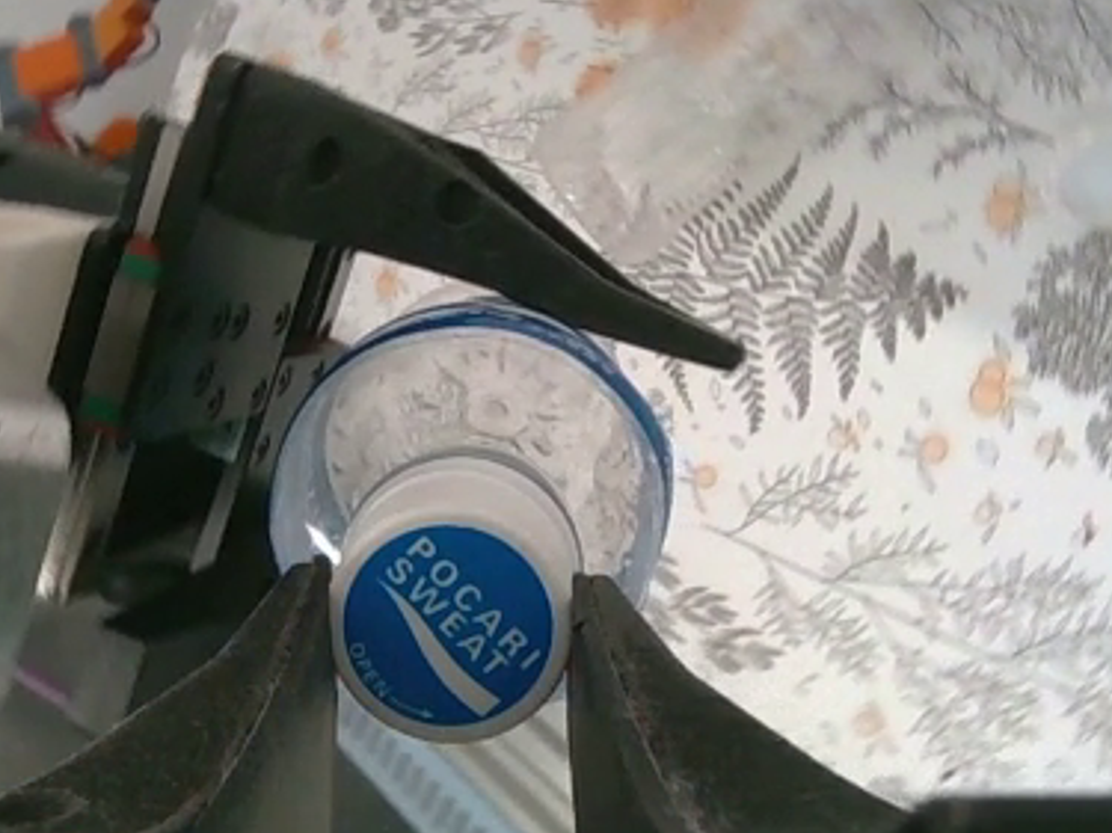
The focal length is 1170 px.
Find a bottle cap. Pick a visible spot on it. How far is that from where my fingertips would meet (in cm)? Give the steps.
Where the fingertips would meet: at (460, 590), depth: about 14.9 cm
Bottle cap: at (452, 585), depth: about 13.4 cm
Forward = object depth - fingertip depth = 13.4 - 14.9 = -1.5 cm
Right of the fingertips: about -0.1 cm
Down from the fingertips: about -0.2 cm
Distance = sqrt(forward^2 + right^2 + down^2) = sqrt((-1.5)^2 + (-0.1)^2 + (-0.2)^2) = 1.5 cm
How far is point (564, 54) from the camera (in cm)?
50.6
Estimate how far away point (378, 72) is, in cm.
59.3
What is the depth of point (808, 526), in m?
0.418
